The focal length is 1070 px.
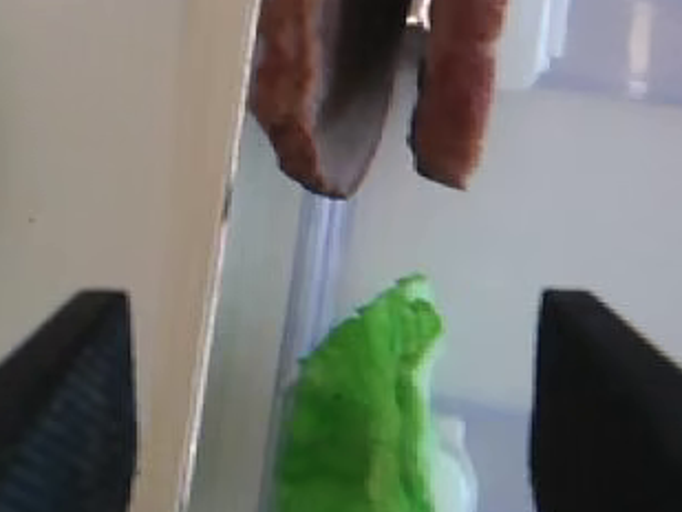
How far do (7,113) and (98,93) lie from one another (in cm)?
2.7

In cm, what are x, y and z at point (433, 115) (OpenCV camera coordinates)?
(1.9, -2.9, 21.9)

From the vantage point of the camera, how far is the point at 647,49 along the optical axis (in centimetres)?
29.7

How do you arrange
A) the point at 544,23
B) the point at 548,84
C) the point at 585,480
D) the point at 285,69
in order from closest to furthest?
the point at 585,480 < the point at 285,69 < the point at 544,23 < the point at 548,84

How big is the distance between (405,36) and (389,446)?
0.376ft

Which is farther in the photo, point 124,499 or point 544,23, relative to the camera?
point 544,23

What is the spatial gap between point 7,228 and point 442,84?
15.4cm

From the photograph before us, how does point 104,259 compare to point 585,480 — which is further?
point 104,259

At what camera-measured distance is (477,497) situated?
316 millimetres

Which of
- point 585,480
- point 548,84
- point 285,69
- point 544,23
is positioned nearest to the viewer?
point 585,480

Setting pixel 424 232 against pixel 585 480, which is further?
pixel 424 232

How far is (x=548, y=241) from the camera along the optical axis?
1.003 feet

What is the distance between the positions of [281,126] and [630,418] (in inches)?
5.43

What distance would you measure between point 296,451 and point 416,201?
0.08 meters

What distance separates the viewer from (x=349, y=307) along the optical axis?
0.31 meters

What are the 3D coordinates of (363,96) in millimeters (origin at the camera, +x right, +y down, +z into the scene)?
(5, -39, 259)

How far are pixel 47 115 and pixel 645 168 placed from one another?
0.17m

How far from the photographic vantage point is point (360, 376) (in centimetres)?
29.9

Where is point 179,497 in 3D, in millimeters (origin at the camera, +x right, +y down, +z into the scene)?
(-45, 67, 313)

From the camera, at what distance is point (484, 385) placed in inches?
12.28

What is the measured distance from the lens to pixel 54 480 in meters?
0.09

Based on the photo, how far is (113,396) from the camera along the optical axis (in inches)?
4.44

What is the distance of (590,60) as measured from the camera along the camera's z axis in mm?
298
